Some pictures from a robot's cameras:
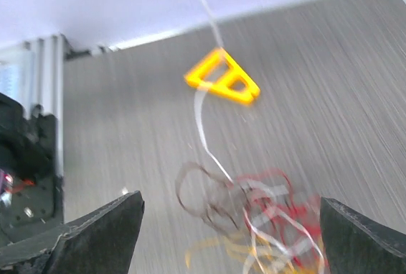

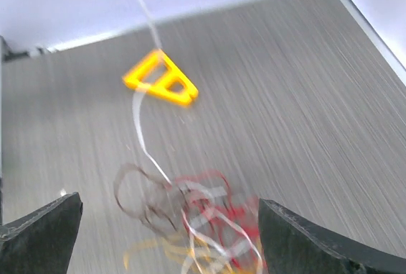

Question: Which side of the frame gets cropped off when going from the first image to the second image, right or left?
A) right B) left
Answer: B

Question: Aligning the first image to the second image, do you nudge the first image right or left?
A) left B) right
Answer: A

